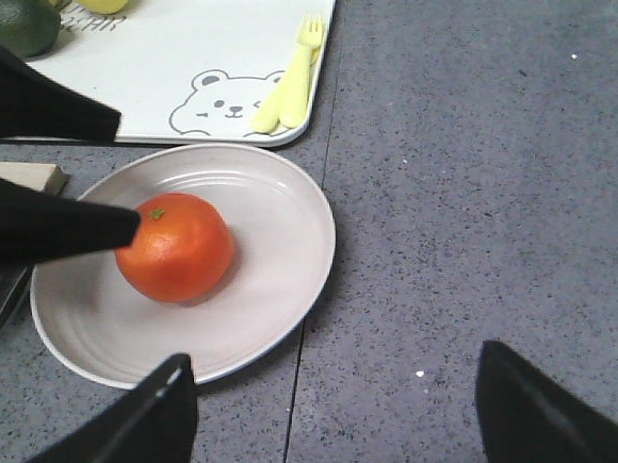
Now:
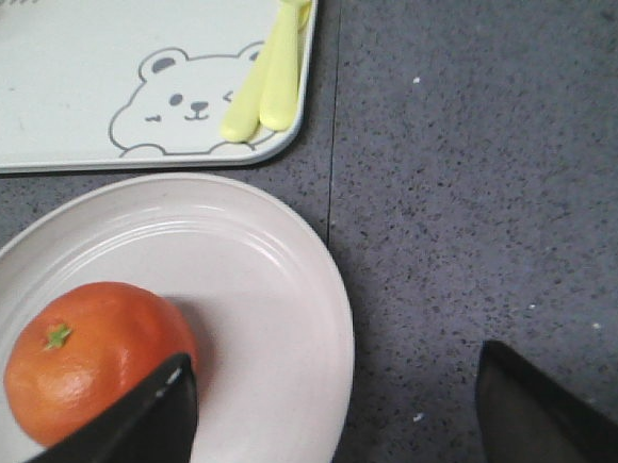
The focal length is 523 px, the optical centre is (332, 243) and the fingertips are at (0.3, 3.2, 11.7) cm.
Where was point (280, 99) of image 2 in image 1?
[294, 108]
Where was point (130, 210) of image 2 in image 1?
[187, 167]
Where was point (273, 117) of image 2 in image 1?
[288, 118]
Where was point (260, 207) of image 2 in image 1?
[279, 168]
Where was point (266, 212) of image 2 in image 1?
[283, 172]
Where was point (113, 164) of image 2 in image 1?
[174, 139]
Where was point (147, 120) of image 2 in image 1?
[197, 115]
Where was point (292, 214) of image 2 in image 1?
[302, 172]
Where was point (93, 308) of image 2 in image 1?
[177, 201]
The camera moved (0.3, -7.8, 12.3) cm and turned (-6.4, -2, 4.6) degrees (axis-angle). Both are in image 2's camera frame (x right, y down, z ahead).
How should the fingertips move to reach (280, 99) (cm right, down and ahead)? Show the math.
Same point in image 1: (294, 108)
Lens distortion: small
With the camera's turn undone = (294, 108) rotated by (6.4, 2, -4.6) degrees = (298, 47)
Shift in y = 47 - 99 = -52 px
Pixels from centre = 47 - 243 = -196 px
Depth = (focal length * move down - pixels from centre * move ahead) / shift = (523 * (-7.8) - (-196) * 12.3) / (-52) = (-4079.4 - (-2410.8)) / (-52) = -1668.6 / (-52) = 32.1 cm
Right of the camera = (x - centre x) * depth / focal length = (280 - 332) * 32.1 / 523 = -3.2 cm
Down from the camera = (y - centre y) * depth / focal length = (99 - 243) * 32.1 / 523 = -8.8 cm
Offset = (right, down, depth) - fingertips = (-3.2, -8.8, 32.1) - (0.3, 3.2, 11.7) = (-3.5, -12.0, 20.4) cm
Between the fingers? no
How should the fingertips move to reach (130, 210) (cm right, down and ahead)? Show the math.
Same point in image 1: (187, 167)
Lens distortion: small
With the camera's turn undone = (187, 167) rotated by (6.4, 2, -4.6) degrees = (196, 119)
Shift in y = 119 - 210 = -91 px
Pixels from centre = 119 - 243 = -124 px
Depth = (focal length * move down - pixels from centre * move ahead) / shift = (523 * (-7.8) - (-124) * 12.3) / (-91) = (-4079.4 - (-1525.2)) / (-91) = -2554.2 / (-91) = 28.1 cm
Right of the camera = (x - centre x) * depth / focal length = (130 - 332) * 28.1 / 523 = -10.9 cm
Down from the camera = (y - centre y) * depth / focal length = (210 - 243) * 28.1 / 523 = -1.8 cm
Offset = (right, down, depth) - fingertips = (-10.9, -1.8, 28.1) - (0.3, 3.2, 11.7) = (-11.2, -5.0, 16.4) cm
Between the fingers? no
